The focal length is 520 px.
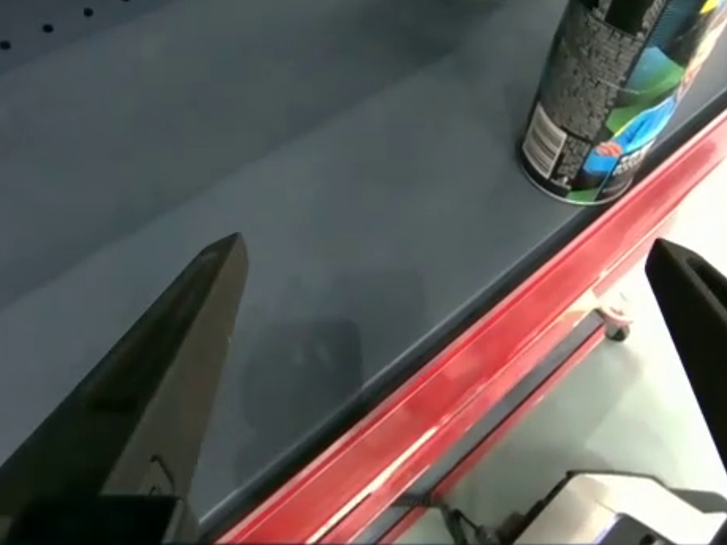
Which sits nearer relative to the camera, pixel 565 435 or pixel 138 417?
pixel 138 417

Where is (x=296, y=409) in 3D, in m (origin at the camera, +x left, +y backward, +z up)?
(0.028, -0.226, -0.059)

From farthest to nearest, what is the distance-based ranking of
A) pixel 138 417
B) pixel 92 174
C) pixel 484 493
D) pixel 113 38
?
pixel 484 493, pixel 113 38, pixel 92 174, pixel 138 417

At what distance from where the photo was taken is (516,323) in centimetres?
26.2

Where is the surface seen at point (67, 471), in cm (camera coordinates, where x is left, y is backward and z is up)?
(3.9, -7.2, -2.6)

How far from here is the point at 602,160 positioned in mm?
245

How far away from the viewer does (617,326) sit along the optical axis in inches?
45.21

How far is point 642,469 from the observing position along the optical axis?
42.32 inches

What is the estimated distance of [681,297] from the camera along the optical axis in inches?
4.23

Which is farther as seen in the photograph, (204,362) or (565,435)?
(565,435)

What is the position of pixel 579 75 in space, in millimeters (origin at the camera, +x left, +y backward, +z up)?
(-93, -216, 85)

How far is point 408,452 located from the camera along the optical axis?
0.819 ft

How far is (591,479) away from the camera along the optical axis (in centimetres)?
87.9

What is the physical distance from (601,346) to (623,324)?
0.321ft

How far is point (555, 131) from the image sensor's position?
0.810 feet

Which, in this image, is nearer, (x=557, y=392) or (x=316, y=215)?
(x=316, y=215)

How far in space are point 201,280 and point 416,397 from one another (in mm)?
151

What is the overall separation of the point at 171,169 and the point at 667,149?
0.283 metres

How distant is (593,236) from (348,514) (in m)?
0.190

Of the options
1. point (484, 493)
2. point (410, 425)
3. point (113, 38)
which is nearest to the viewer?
point (410, 425)

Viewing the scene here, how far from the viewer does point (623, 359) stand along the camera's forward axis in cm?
118.1

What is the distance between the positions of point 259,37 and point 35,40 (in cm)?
12.9

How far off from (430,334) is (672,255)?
5.40 inches
